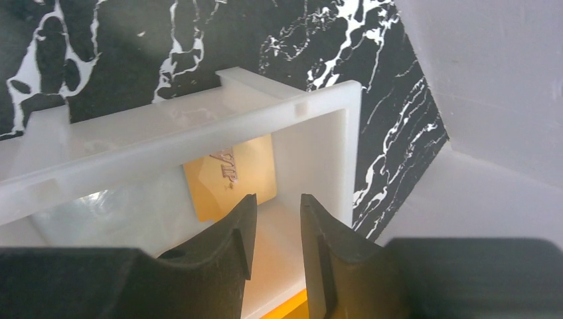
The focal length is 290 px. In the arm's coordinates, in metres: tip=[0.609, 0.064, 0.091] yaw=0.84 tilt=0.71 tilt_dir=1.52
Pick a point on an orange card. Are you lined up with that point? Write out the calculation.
Orange card: pixel (229, 176)
Spot straight below the gripper: (223, 159)
Error right in the image ≈ 0.003 m
Error up in the image ≈ -0.014 m
Image right, in the arm's axes = (cos(yaw), sin(yaw)) = (cos(0.84), sin(0.84)) = (0.667, 0.745)
Image up, in the arm's axes = (-sin(yaw), cos(yaw)) = (-0.745, 0.667)
Move = error right × image right + error up × image up = 0.003 × (0.667, 0.745) + (-0.014) × (-0.745, 0.667) = (0.012, -0.007) m
Target = tip + move = (0.609, 0.064) + (0.012, -0.007) = (0.621, 0.057) m
Length of the move = √(0.012² + (-0.007)²) = 0.014 m
Lined up (within 0.02 m)? 0.014 < 0.02, so yes
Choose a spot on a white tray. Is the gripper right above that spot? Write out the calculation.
White tray: pixel (319, 100)
Spot straight below the gripper: (223, 159)
Error right in the image ≈ 0.017 m
Error up in the image ≈ 0.051 m
Image right, in the arm's axes = (cos(yaw), sin(yaw)) = (cos(0.84), sin(0.84)) = (0.667, 0.745)
Image up, in the arm's axes = (-sin(yaw), cos(yaw)) = (-0.745, 0.667)
Move = error right × image right + error up × image up = 0.017 × (0.667, 0.745) + 0.051 × (-0.745, 0.667) = (-0.027, 0.047) m
Target = tip + move = (0.609, 0.064) + (-0.027, 0.047) = (0.582, 0.111) m
Length of the move = √((-0.027)² + 0.047²) = 0.054 m
Lined up (within 0.02 m)? 0.054 ≥ 0.02, so no
